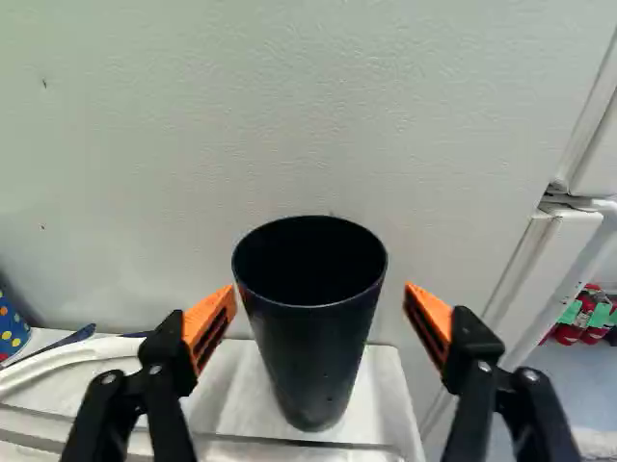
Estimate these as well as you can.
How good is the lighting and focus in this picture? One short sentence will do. The scene is brightly and evenly lit, though the picture looks a little soft.
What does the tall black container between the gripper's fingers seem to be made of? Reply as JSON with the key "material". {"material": "plastic"}
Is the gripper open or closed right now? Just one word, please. Open
How far from the cup at <310, 328> is the white panel at <290, 115>, in inches? Just the number. 5.1
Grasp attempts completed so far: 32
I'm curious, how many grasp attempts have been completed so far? 32 grasp attempts
